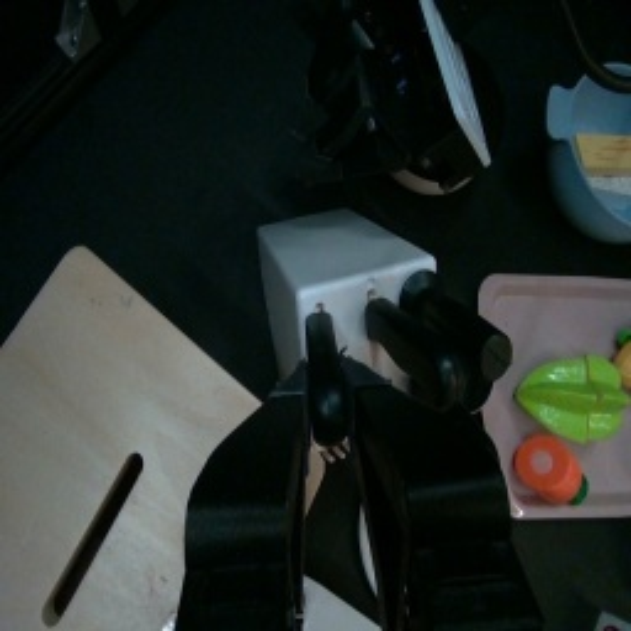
the pink tray depth estimate (cm): 32.3
the spot at (6, 195) depth value (cm): 28.4
the spot at (560, 235) depth (from camera) (cm): 33.9
blue bowl in frame: yes
